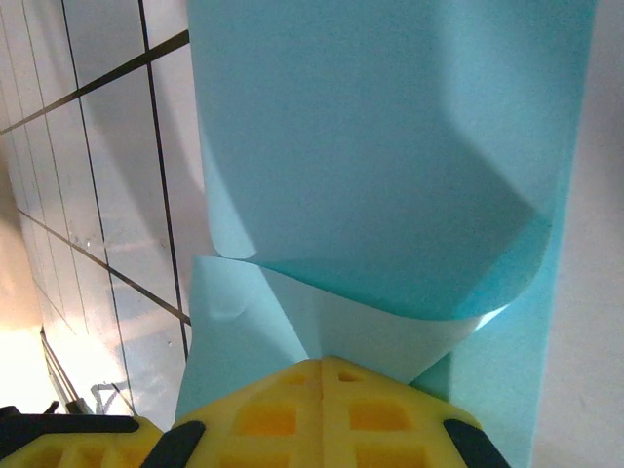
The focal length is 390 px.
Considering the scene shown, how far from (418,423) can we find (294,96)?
0.228 ft

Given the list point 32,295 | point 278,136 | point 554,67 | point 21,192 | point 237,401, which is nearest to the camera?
point 554,67

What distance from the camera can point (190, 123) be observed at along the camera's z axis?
0.403 ft

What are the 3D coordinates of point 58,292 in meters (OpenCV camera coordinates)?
(-0.262, 0.057, 0.396)

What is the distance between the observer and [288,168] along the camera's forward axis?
0.299 feet

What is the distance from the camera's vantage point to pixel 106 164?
0.641ft

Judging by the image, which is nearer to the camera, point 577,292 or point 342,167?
point 577,292

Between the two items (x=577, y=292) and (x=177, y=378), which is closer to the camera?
(x=577, y=292)

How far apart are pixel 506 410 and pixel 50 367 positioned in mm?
719

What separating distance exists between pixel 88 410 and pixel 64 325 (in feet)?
0.314

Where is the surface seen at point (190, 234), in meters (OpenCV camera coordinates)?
(-0.044, -0.001, 0.139)

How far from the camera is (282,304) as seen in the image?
0.099 meters

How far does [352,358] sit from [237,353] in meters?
0.046

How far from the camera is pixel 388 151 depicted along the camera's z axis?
70 mm

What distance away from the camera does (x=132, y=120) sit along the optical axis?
159 millimetres

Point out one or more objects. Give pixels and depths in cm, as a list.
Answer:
- paper (390, 146): 7.0 cm

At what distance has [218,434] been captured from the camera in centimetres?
6.1

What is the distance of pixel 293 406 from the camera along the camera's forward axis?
0.070 m
